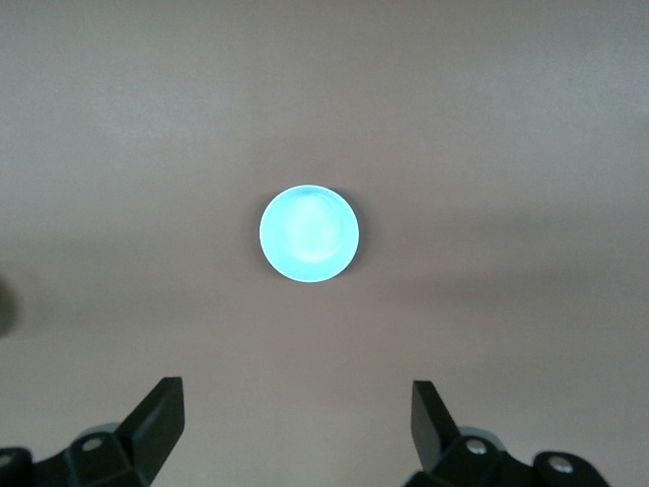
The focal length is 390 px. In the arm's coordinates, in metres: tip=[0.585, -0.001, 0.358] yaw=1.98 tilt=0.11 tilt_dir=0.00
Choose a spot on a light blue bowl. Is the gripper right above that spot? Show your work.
Light blue bowl: at (309, 225)
Spot straight below the gripper: (327, 232)
Error right in the picture ≈ -0.023 m
Error up in the picture ≈ 0.010 m
Picture right, in the arm's axes = (cos(yaw), sin(yaw)) = (cos(1.98), sin(1.98)) = (-0.398, 0.917)
Picture up, in the arm's axes = (-sin(yaw), cos(yaw)) = (-0.917, -0.398)
Move = error right × picture right + error up × picture up = -0.023 × (-0.398, 0.917) + 0.010 × (-0.917, -0.398) = (0.000, -0.025) m
New position = tip + move = (0.585, -0.001) + (0.000, -0.025) = (0.585, -0.026) m
Distance to move = √(0.000² + (-0.025)²) = 0.025 m
Lined up (within 0.02 m)? 0.025 ≥ 0.02, so no
